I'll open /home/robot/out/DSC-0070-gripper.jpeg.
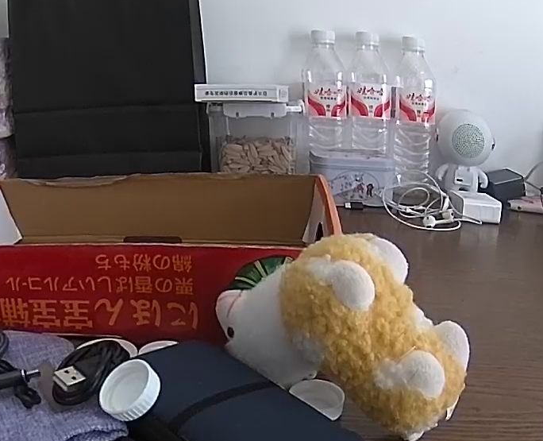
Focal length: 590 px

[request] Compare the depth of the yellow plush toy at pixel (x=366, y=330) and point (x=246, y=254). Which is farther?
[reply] Point (x=246, y=254).
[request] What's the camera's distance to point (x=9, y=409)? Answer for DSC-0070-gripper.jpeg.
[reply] 0.263m.
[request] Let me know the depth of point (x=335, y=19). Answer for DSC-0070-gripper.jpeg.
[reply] 0.821m.
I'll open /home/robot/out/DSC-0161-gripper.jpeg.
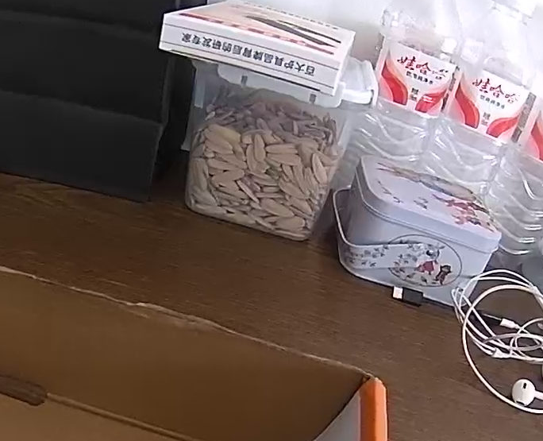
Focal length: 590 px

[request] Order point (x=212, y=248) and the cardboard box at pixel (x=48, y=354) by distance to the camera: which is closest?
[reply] The cardboard box at pixel (x=48, y=354).
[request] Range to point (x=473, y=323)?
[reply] 0.403m.
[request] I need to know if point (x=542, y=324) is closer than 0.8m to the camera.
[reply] Yes.
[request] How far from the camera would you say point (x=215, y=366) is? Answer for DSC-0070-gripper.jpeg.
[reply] 0.287m.
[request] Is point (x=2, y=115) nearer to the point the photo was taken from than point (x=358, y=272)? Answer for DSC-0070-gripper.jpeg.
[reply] No.
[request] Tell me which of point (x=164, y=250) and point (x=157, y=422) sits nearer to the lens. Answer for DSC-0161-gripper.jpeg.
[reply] Point (x=157, y=422).
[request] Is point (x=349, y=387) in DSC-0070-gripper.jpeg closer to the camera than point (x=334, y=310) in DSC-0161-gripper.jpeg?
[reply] Yes.
